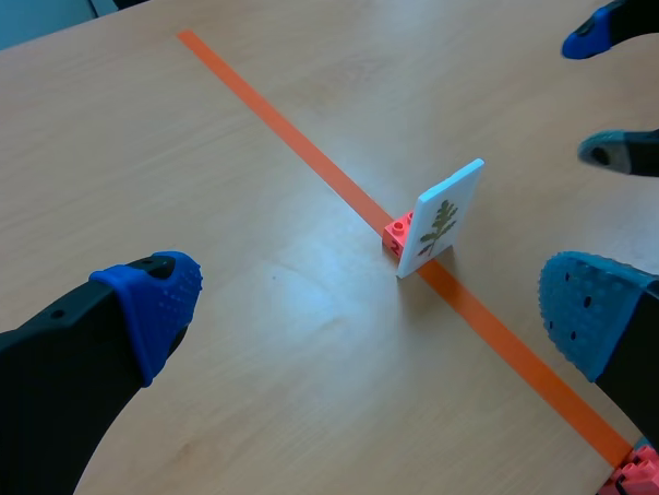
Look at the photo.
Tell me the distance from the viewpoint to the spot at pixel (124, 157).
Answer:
39.2 centimeters
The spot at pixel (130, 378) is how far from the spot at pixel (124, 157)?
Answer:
35.2 centimeters
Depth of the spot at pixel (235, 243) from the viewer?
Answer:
34.3 centimeters
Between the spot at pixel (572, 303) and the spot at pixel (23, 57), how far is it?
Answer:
58.8 centimeters
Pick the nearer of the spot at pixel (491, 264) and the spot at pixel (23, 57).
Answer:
the spot at pixel (491, 264)
